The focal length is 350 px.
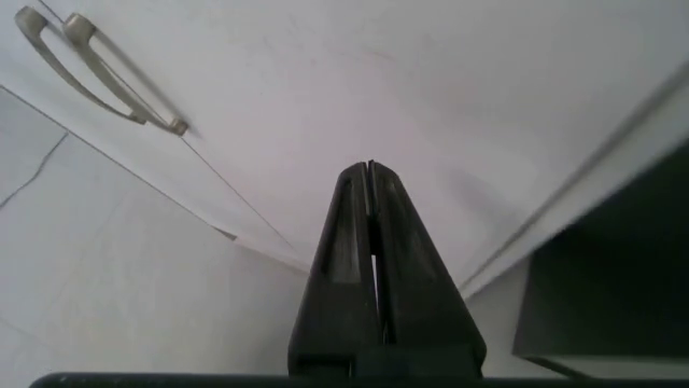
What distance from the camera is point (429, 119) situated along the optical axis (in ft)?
0.556

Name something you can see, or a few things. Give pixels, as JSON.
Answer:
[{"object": "handles", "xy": [97, 70]}]

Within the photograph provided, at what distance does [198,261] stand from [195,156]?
734 millimetres

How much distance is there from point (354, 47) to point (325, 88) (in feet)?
0.117

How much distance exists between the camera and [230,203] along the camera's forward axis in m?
0.508

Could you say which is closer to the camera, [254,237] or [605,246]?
[605,246]

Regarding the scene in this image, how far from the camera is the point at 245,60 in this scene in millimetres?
184

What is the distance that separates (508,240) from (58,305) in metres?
1.300

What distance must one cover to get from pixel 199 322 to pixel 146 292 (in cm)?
19.5

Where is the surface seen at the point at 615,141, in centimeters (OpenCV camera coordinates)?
(10.6, -1.9, 13.6)

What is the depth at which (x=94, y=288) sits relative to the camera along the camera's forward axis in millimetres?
1054

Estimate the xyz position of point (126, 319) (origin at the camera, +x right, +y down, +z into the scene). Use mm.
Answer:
(-612, 369, 1003)

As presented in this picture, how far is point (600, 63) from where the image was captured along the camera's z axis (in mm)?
112

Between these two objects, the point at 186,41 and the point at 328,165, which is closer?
the point at 186,41

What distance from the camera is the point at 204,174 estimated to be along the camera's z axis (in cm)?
41.6

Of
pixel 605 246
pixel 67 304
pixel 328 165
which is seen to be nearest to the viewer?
pixel 328 165

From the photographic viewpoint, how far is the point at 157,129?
338mm

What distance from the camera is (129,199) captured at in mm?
1127
